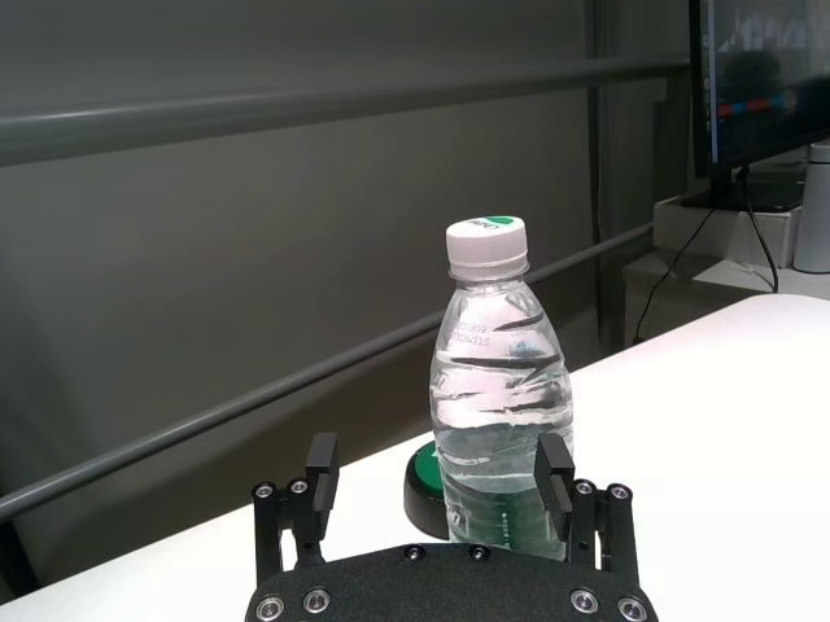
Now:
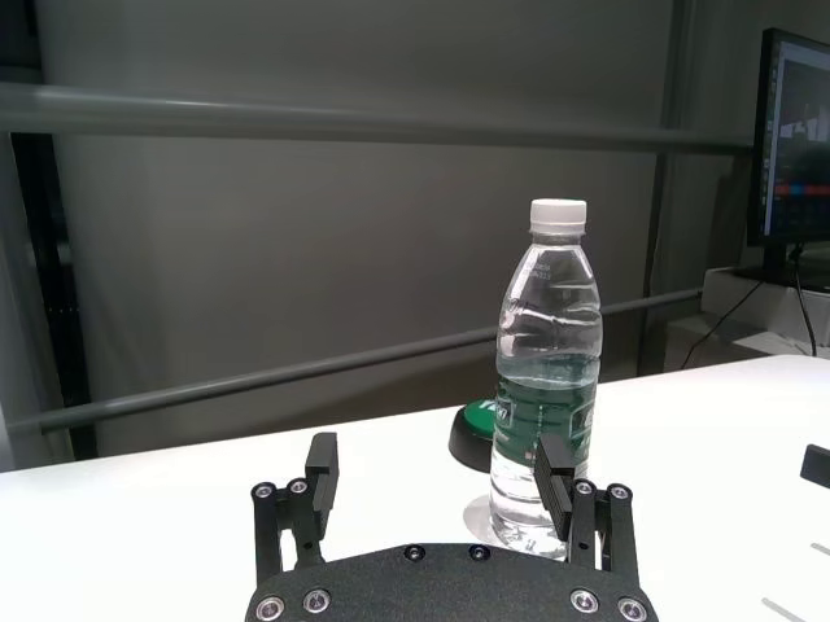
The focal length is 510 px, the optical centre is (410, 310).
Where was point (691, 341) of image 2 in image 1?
[650, 284]
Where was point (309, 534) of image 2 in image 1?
on the gripper
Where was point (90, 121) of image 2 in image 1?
out of view
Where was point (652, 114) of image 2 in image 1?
[577, 43]
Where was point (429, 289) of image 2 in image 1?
[368, 277]
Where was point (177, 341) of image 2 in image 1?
[84, 396]
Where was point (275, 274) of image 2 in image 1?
[186, 296]
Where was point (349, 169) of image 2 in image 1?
[249, 160]
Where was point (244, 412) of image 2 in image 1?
[185, 453]
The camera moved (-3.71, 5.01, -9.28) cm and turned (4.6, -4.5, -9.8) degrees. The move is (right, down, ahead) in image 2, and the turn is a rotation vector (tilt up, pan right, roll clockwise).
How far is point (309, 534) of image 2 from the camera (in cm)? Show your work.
Same point in image 1: it moves with the camera, so can't triangulate
Depth by eye ≈ 13.3 cm
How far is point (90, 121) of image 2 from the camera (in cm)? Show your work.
Same point in image 1: out of view, so can't triangulate
Depth by eye ≈ 51.1 cm
